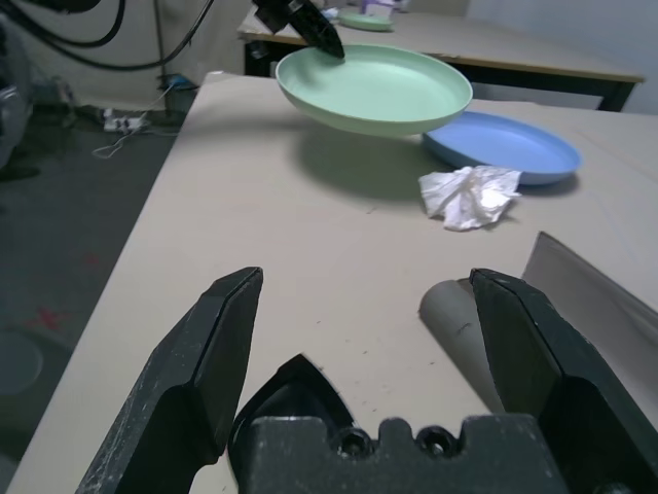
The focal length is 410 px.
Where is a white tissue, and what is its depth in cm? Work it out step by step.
Position in the image: (471, 196)
Edges: (468, 167), (479, 227)
Size in the image = sqrt((479 - 468)^2 + (227 - 167)^2) = 61 px
Real size ≈ 5.4 cm
Distance from the camera = focal length * real size / size in the image = 410 * 5.4 / 61 = 36.3 cm
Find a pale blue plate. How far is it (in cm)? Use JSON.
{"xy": [476, 139], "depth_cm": 53.0}
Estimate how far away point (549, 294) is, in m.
0.257
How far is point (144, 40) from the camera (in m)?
2.009
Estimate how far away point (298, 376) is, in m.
0.187
